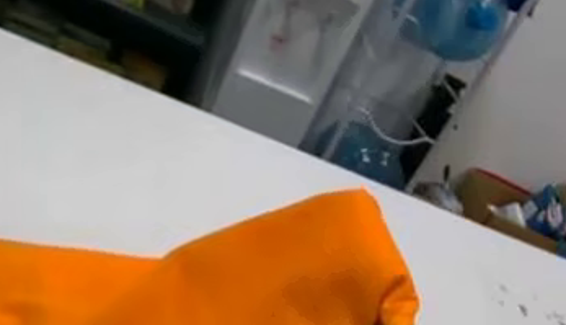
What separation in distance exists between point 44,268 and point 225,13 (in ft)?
4.873

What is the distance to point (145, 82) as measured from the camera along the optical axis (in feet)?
6.219

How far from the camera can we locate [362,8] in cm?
153.4

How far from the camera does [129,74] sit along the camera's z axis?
6.171 feet

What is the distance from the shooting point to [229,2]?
5.567 feet

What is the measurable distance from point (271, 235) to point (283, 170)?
27.1cm

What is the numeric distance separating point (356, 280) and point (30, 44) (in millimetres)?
410

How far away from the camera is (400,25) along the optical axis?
1.590 meters

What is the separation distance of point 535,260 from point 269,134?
117.6 centimetres

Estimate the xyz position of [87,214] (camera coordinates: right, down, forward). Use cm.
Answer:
(-12.7, 3.6, 37.5)

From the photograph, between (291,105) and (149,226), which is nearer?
(149,226)

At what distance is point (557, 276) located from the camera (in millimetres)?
610

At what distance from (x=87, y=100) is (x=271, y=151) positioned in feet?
0.567

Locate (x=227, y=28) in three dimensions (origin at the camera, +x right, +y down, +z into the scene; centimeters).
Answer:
(-15.7, -39.5, 169.1)

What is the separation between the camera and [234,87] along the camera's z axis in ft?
5.384

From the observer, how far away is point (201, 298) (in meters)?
0.277

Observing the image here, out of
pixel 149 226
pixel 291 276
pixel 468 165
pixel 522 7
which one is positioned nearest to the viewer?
pixel 291 276

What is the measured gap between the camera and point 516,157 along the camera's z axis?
2.253 metres

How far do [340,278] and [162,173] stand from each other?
0.234 meters

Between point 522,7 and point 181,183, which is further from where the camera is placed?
point 522,7

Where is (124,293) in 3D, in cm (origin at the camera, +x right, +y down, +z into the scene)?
(-8.5, 7.2, 30.3)

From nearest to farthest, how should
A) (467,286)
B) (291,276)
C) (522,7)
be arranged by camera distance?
(291,276)
(467,286)
(522,7)
